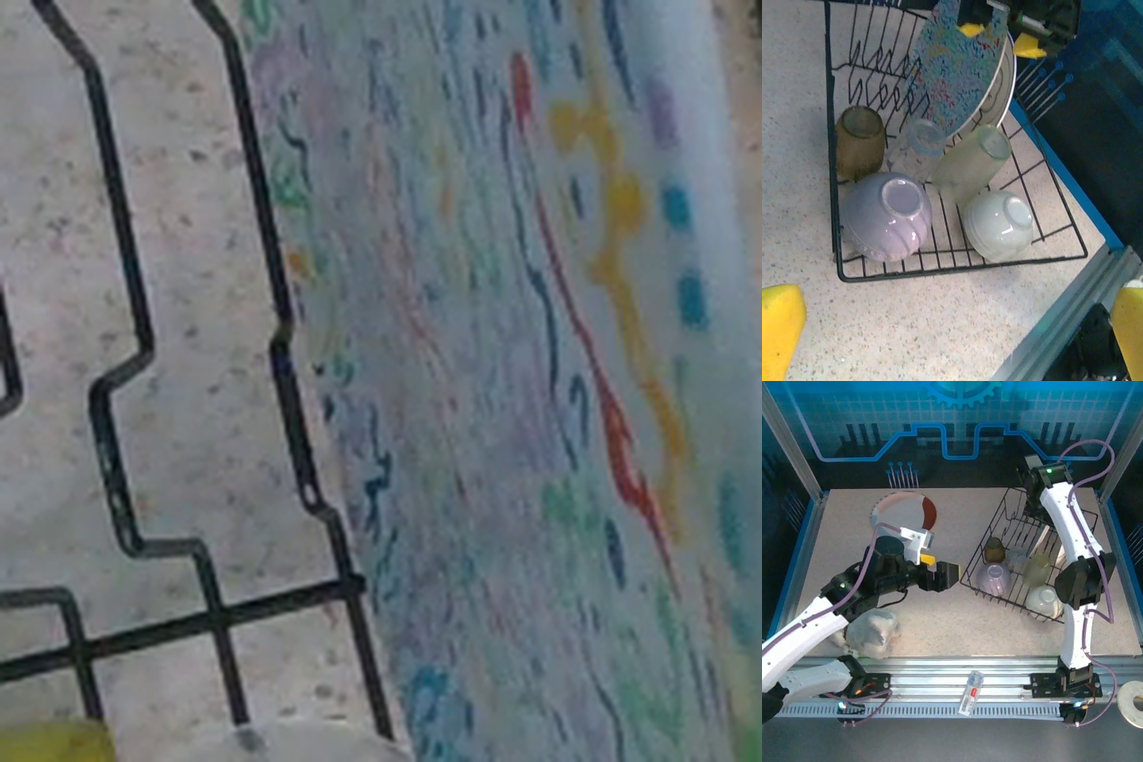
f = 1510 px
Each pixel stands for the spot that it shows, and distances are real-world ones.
Prompt: how far away is the spot at (x=271, y=463) from the spot at (x=448, y=528)
Response: It comes to 11.3 cm.

Prompt: Checking: how far is the multicolour patterned plate seen at (x=502, y=263) from my camera right now?
Response: Maybe 13.4 cm.

Prompt: The spot at (x=313, y=444) vs the spot at (x=448, y=528): is the first one farther from the camera? Write 1 for yes and 0 for no.
Response: 1

Prompt: Compute the depth of the spot at (x=533, y=744) in camera coordinates.
Response: 17.2 cm, roughly.

Prompt: distance from camera to the spot at (x=548, y=632)?
Response: 14.9 cm.

Prompt: Find the distance between the spot at (x=271, y=463) and the camera.
Response: 30.9 cm or so.

Prompt: What's the distance to the spot at (x=647, y=559) from the camera position?
Response: It's about 10.3 cm away.

